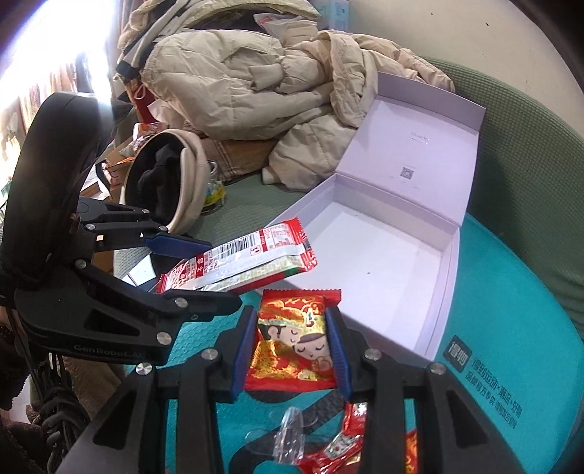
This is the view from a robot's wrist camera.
depth at pixel [122, 300] (inches) ... 3.7
depth at pixel [223, 438] (inches) ... 6.1
depth at pixel [166, 114] (inches) ... 18.6
depth at pixel [229, 426] (inches) ... 6.4
